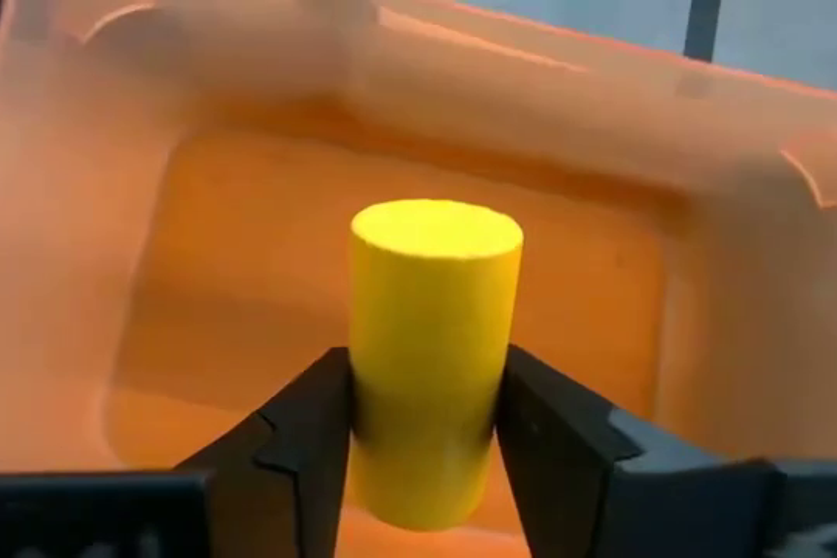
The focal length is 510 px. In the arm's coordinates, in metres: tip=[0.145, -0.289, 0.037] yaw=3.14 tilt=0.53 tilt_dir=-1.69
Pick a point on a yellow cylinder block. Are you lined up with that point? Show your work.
Yellow cylinder block: at (431, 349)
Spot straight below the gripper: (424, 366)
Offset right in the picture ~ -0.004 m
Offset up in the picture ~ 0.003 m
Picture right, in the arm's axes = (cos(yaw), sin(yaw)) = (cos(3.14), sin(3.14)) = (-1.000, 0.002)
Picture up, in the arm's axes = (-sin(yaw), cos(yaw)) = (-0.002, -1.000)
Move = offset right * picture right + offset up * picture up = -0.004 * (-1.000, 0.002) + 0.003 * (-0.002, -1.000) = (0.004, -0.003) m
Goal = tip + move = (0.145, -0.289) + (0.004, -0.003) = (0.149, -0.292) m
Length of the move = sqrt(0.004**2 + (-0.003)**2) = 0.005 m
Lined up (within 0.02 m)? 0.005 < 0.02, so yes
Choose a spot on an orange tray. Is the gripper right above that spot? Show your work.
Orange tray: at (180, 265)
Spot straight below the gripper: (424, 366)
Offset right in the picture ~ -0.069 m
Offset up in the picture ~ 0.031 m
Picture right, in the arm's axes = (cos(yaw), sin(yaw)) = (cos(3.14), sin(3.14)) = (-1.000, 0.002)
Picture up, in the arm's axes = (-sin(yaw), cos(yaw)) = (-0.002, -1.000)
Move = offset right * picture right + offset up * picture up = -0.069 * (-1.000, 0.002) + 0.031 * (-0.002, -1.000) = (0.069, -0.031) m
Goal = tip + move = (0.145, -0.289) + (0.069, -0.031) = (0.214, -0.320) m
Length of the move = sqrt(0.069**2 + (-0.031)**2) = 0.076 m
Lined up (within 0.02 m)? 0.076 >= 0.02, so no
